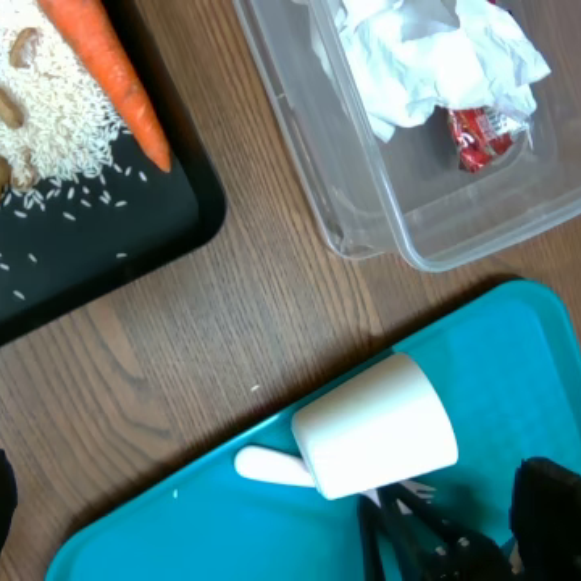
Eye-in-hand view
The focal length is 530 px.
Camera distance of the white cup (inches)?

13

Hey, how wide's the white cup (inches)?

4

Give me the range from the camera to the teal tray seen at (218, 526). Use inches.

14

